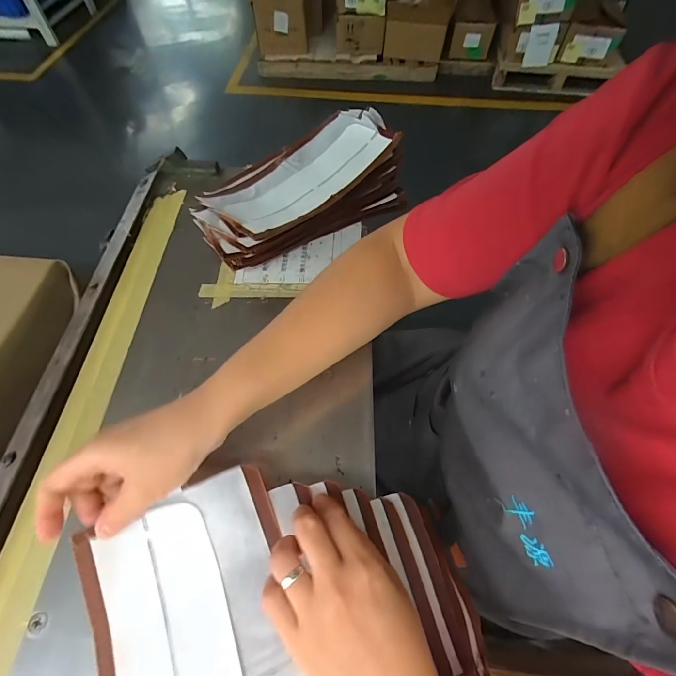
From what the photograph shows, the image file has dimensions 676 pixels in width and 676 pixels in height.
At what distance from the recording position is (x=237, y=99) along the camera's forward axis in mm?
2247

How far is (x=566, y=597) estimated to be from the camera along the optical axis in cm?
19.6

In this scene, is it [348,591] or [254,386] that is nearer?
[348,591]

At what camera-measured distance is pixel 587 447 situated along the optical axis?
157 mm

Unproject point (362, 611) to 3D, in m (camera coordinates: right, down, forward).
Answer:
(0.013, 0.150, 0.201)

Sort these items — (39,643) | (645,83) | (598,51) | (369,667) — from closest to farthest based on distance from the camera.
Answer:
(645,83) < (369,667) < (39,643) < (598,51)

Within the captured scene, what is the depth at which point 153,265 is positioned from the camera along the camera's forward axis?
47.1 centimetres

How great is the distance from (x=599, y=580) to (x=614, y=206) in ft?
0.599

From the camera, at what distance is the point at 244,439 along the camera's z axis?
321 mm

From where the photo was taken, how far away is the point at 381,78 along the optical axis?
2.169m

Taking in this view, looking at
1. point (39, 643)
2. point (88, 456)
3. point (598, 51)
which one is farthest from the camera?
point (598, 51)

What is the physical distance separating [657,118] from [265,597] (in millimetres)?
315

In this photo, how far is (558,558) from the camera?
194mm

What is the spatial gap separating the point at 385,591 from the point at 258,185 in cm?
40.9

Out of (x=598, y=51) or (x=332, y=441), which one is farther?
(x=598, y=51)

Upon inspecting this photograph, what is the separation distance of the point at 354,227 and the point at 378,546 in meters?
0.346

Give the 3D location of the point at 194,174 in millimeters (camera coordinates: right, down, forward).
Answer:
(-199, -227, 505)

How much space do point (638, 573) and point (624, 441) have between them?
0.182 feet

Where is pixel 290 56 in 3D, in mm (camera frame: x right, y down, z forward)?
(-300, -1747, 2253)

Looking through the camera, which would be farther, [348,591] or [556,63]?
[556,63]

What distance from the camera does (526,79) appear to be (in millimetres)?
1968

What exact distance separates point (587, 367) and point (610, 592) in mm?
105

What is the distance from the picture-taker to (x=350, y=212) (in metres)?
0.445
